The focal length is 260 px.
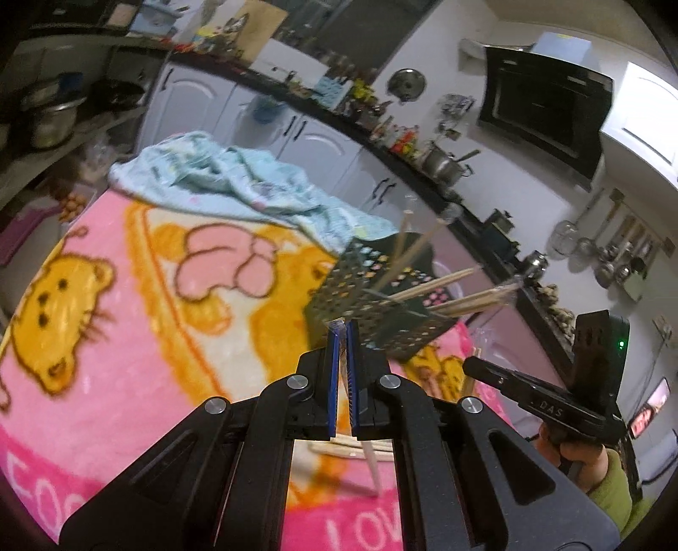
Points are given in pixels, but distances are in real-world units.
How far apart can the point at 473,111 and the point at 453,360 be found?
1813 mm

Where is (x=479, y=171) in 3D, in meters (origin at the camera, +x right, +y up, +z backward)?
(0.862, 0.601, -1.355)

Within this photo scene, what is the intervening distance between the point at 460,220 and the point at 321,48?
1.666m

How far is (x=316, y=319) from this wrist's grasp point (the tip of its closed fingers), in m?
0.181

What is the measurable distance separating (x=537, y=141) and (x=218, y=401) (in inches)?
61.09

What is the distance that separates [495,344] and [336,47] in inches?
81.68

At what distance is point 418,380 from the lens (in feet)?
1.193

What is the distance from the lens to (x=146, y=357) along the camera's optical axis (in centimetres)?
17.4

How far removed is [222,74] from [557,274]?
186.0cm

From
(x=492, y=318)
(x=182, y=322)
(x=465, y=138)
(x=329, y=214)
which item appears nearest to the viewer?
(x=182, y=322)

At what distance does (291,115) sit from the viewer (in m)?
1.207

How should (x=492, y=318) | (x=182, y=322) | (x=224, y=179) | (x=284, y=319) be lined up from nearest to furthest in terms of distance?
(x=182, y=322)
(x=284, y=319)
(x=224, y=179)
(x=492, y=318)

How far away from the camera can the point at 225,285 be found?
0.293m

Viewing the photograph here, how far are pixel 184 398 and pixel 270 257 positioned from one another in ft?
0.812

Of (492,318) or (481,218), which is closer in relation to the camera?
(492,318)

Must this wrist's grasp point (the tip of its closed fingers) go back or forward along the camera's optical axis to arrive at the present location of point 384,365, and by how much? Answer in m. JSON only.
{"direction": "back", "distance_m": 0.037}

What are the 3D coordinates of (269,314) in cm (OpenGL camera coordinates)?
(-8.2, -5.3, -30.1)

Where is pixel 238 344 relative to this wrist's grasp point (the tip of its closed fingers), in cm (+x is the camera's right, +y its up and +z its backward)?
(-10.2, -4.2, -11.6)

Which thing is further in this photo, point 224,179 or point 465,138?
point 465,138

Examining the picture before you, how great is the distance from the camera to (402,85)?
64.12 inches

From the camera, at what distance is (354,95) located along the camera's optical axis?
1.604m

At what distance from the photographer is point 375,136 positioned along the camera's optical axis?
1768mm

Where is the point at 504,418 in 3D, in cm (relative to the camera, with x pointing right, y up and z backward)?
(35.4, -31.8, -40.7)

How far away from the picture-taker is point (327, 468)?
0.630 feet

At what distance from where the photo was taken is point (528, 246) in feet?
3.367

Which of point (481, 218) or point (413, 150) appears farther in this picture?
point (413, 150)

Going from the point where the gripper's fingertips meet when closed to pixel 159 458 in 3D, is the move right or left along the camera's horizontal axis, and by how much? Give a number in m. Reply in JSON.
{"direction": "left", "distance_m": 0.045}
